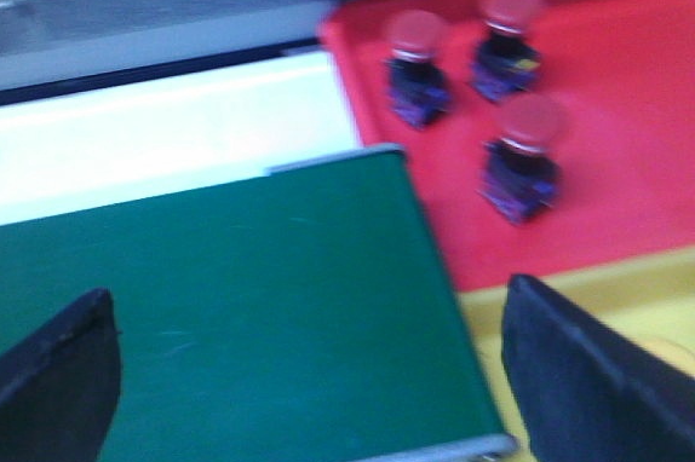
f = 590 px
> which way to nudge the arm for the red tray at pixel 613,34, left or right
right
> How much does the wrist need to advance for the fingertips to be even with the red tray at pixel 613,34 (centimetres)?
37.3 cm
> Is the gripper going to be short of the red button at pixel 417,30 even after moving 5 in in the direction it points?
yes
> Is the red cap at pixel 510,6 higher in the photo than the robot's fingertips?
yes
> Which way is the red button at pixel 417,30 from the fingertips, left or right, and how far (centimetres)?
right by 6.6 cm
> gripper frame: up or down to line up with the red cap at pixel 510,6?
up
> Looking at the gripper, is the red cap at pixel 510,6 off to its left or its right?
right
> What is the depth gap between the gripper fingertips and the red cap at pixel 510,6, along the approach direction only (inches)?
11.6 in
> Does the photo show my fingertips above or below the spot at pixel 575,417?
above
